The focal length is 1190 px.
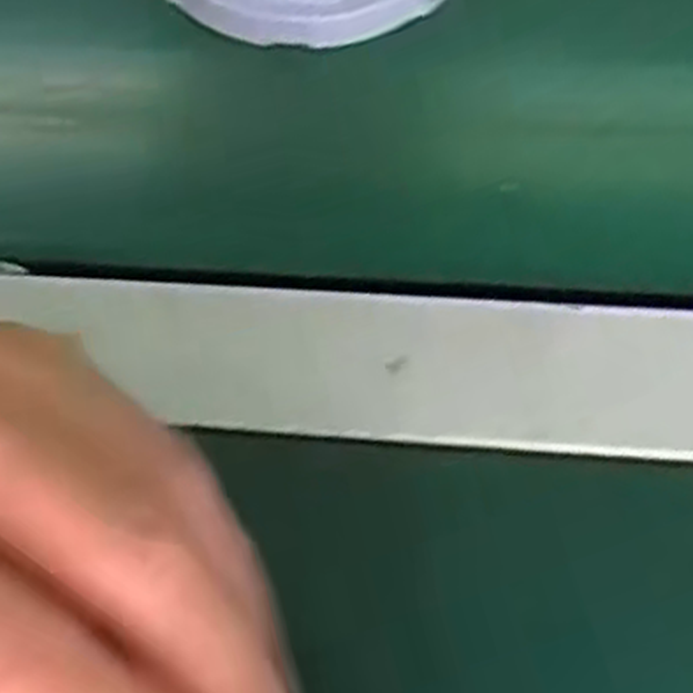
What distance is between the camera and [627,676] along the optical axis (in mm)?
272

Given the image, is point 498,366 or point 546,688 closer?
point 546,688

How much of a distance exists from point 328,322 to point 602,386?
70 millimetres

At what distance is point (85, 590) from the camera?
187 millimetres

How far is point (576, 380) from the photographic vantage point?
30.6 cm

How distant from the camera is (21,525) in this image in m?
0.189

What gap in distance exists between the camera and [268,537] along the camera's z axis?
0.934ft

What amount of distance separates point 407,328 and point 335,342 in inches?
0.76

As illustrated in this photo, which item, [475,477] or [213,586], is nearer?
[213,586]

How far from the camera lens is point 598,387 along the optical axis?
30.4 centimetres

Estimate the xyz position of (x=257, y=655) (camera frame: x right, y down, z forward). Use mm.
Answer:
(-15, 50, 198)

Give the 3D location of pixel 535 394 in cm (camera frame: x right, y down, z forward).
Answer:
(4.7, 1.2, 30.6)

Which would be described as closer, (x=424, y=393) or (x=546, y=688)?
(x=546, y=688)

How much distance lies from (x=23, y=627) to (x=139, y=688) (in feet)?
0.067

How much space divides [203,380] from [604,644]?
0.112 m

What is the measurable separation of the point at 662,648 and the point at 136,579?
0.442 feet

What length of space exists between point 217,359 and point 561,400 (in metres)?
0.087

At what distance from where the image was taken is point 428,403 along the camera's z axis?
1.004 ft

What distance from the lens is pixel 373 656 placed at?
0.863 ft

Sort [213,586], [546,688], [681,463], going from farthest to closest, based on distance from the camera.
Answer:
1. [681,463]
2. [546,688]
3. [213,586]

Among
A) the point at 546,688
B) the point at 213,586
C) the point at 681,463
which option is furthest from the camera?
the point at 681,463

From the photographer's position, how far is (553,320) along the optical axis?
0.312 metres

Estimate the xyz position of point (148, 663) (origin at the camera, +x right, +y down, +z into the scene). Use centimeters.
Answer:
(-3.1, 4.9, 18.7)
